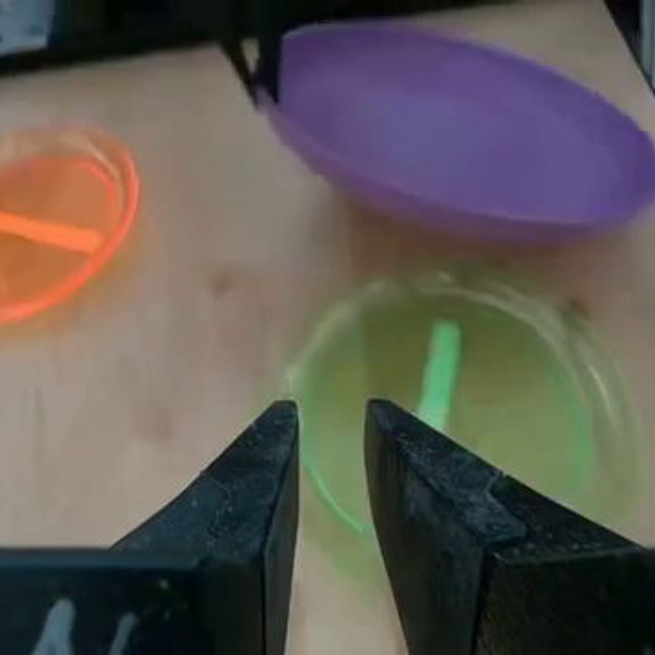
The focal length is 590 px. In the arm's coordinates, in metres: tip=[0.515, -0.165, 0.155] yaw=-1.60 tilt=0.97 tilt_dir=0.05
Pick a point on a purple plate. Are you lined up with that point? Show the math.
Purple plate: at (463, 139)
Where the gripper would land, going straight down: (352, 600)
Offset right in the image: about 0.070 m
Offset up in the image: about 0.196 m
Image right, in the arm's axes = (cos(yaw), sin(yaw)) = (cos(-1.60), sin(-1.60)) = (-0.029, -1.000)
Image up, in the arm's axes = (-sin(yaw), cos(yaw)) = (1.000, -0.029)
Move = offset right * image right + offset up * image up = 0.070 * (-0.029, -1.000) + 0.196 * (1.000, -0.029) = (0.194, -0.076) m
New position = tip + move = (0.515, -0.165) + (0.194, -0.076) = (0.709, -0.241) m
Length of the move = sqrt(0.194^2 + (-0.076)^2) = 0.208 m
Lined up (within 0.02 m)? 0.208 >= 0.02, so no
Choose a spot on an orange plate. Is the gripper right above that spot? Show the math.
Orange plate: at (13, 226)
Where the gripper would land, going straight down: (352, 600)
Offset right in the image: about -0.193 m
Offset up in the image: about 0.219 m
Image right, in the arm's axes = (cos(yaw), sin(yaw)) = (cos(-1.60), sin(-1.60)) = (-0.029, -1.000)
Image up, in the arm's axes = (-sin(yaw), cos(yaw)) = (1.000, -0.029)
Move = offset right * image right + offset up * image up = -0.193 * (-0.029, -1.000) + 0.219 * (1.000, -0.029) = (0.225, 0.187) m
New position = tip + move = (0.515, -0.165) + (0.225, 0.187) = (0.740, 0.022) m
Length of the move = sqrt(0.225^2 + 0.187^2) = 0.293 m
Lined up (within 0.02 m)? 0.293 >= 0.02, so no
